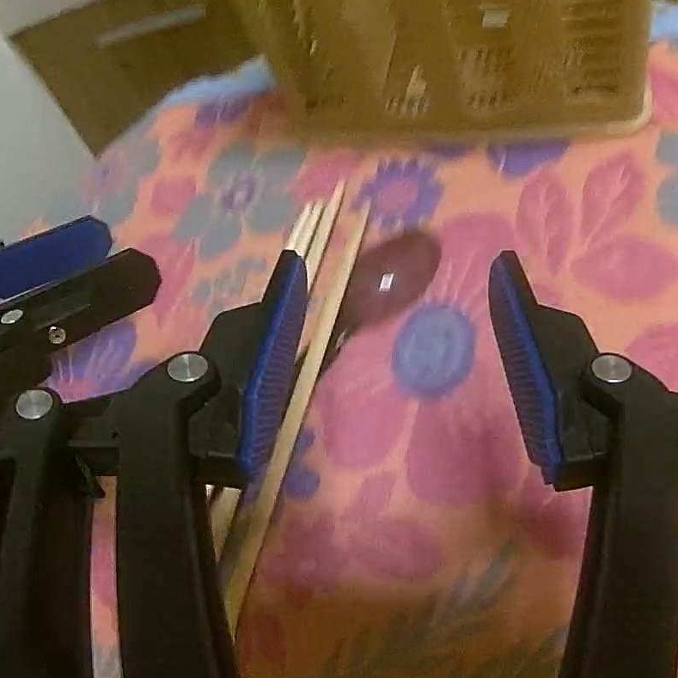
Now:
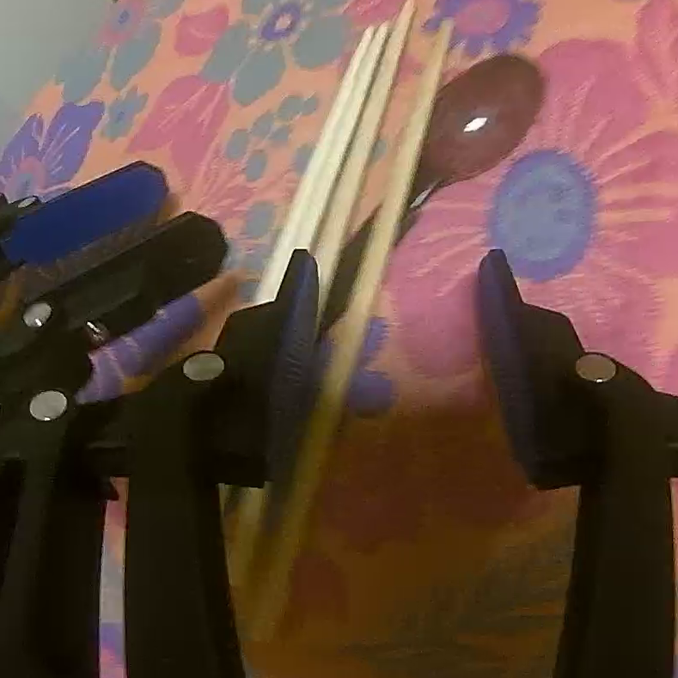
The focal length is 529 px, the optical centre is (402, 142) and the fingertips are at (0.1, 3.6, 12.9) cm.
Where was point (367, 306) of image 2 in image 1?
[298, 420]
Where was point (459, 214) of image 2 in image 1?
[370, 350]
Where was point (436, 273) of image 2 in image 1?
[354, 393]
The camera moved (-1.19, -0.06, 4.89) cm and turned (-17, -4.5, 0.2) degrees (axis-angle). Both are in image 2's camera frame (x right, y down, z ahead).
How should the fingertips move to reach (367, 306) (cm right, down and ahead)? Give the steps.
Match in image 1: (298, 420)
Lens distortion: too large to triangulate
Depth: about 14.0 cm
Right of the camera: about -1.0 cm
Down from the camera: about 4.5 cm
From the fingertips = (right, down, depth) - fingertips = (-1.0, 4.5, 14.0) - (0.1, 3.6, 12.9) = (-1.1, 0.9, 1.1) cm
Would the fingertips close on that exact spot? maybe
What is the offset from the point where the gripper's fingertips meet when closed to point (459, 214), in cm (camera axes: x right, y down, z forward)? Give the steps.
Match in image 1: (370, 350)
Lens distortion: small
Without the rotation = (370, 350) rotated by (17, 4.5, -0.2) degrees = (413, 183)
Disparity in x = 413 - 459 = -46 px
Pixels from centre = 413 - 402 = 11 px
Depth = (focal length * move right - pixels from centre * move ahead) / disparity = (529 * (-1.19) - 11 * 4.89) / (-46) = (-629.51 - 53.79) / (-46) = -683.3 / (-46) = 14.9 cm
Right of the camera = (x - centre x) * depth / focal length = (459 - 402) * 14.9 / 529 = 1.6 cm
Down from the camera = (y - centre y) * depth / focal length = (214 - 142) * 14.9 / 529 = 2.0 cm
From the fingertips = (right, down, depth) - fingertips = (1.6, 2.0, 14.9) - (0.1, 3.6, 12.9) = (1.5, -1.6, 2.0) cm
Would the fingertips close on that exact spot? no
